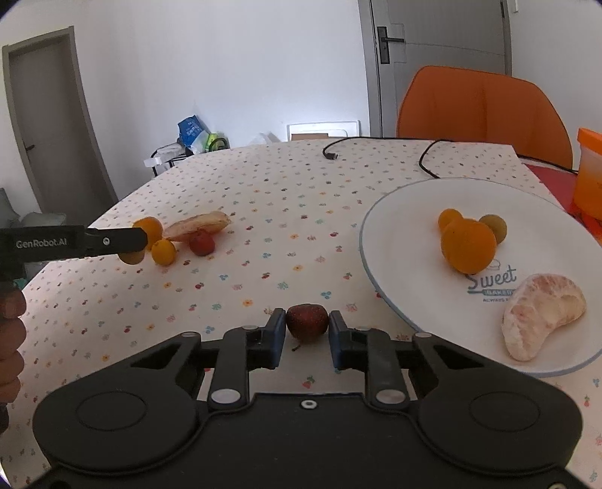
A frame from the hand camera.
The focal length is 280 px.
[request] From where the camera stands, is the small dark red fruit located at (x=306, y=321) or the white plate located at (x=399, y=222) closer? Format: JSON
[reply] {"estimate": "small dark red fruit"}
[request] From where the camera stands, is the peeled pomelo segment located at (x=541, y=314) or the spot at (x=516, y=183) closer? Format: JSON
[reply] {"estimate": "peeled pomelo segment located at (x=541, y=314)"}
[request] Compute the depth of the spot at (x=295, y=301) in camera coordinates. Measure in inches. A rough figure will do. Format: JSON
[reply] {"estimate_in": 8}
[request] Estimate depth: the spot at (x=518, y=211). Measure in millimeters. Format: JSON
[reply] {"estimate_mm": 207}
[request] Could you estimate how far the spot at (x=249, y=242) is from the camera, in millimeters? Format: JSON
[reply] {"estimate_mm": 260}
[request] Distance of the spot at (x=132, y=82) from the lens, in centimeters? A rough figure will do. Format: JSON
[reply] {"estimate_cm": 168}
